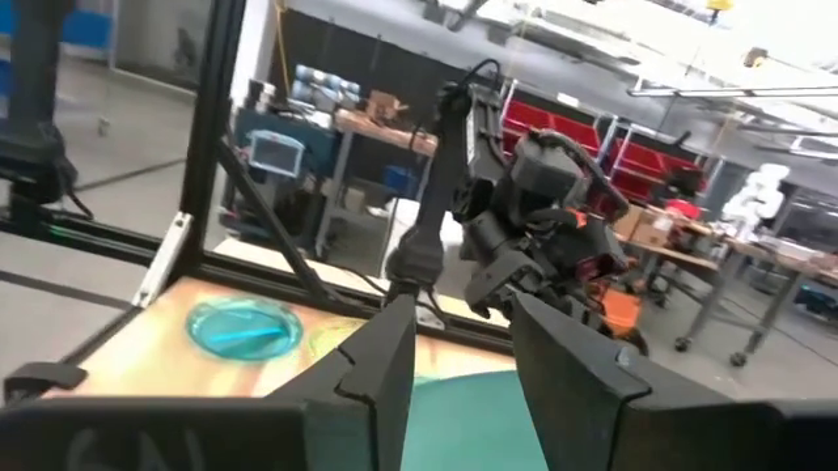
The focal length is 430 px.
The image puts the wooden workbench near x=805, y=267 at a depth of 3.025 m.
